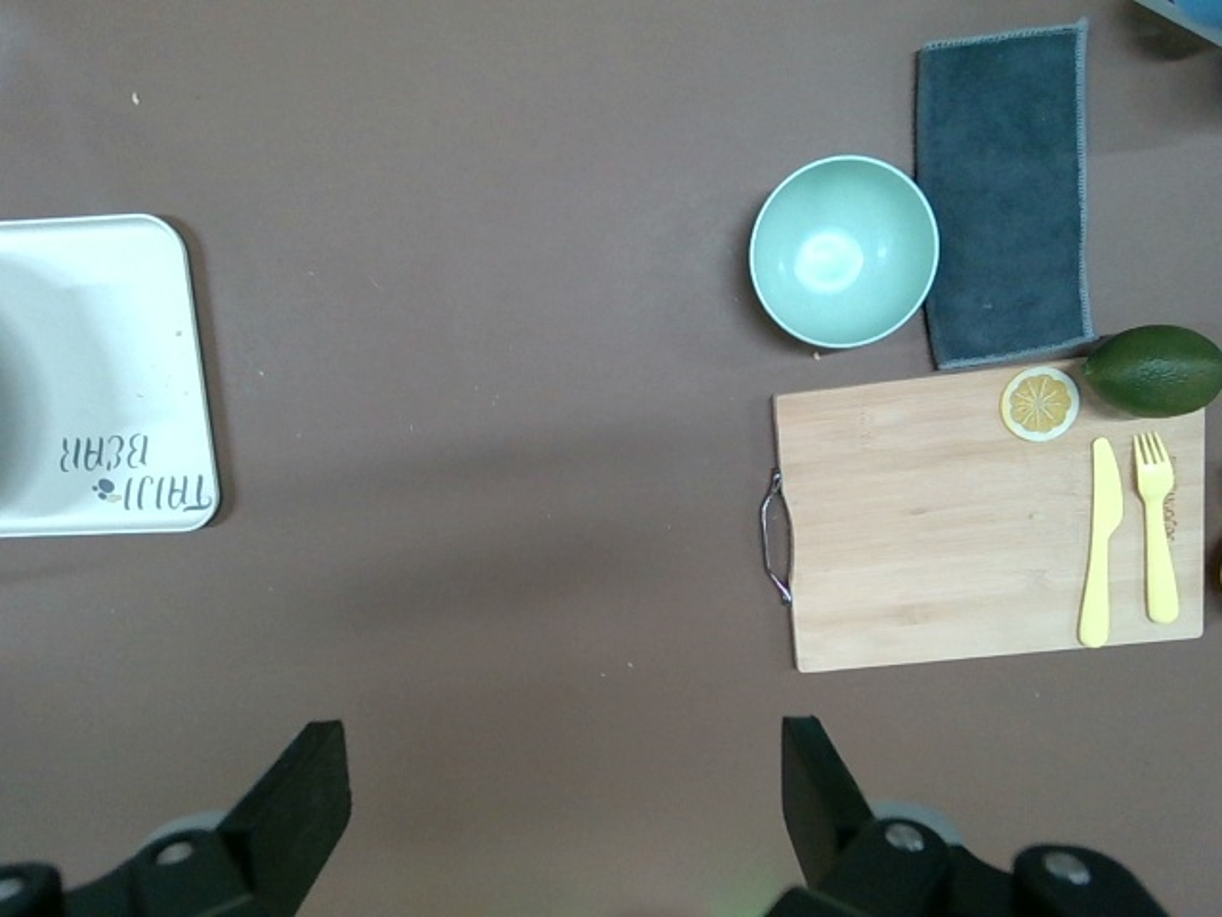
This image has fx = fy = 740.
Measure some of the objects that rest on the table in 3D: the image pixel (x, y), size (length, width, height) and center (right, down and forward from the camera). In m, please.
1. teal bowl: [844, 251]; [0.131, 0.129, 0.041]; [0.170, -0.152, 0.551] m

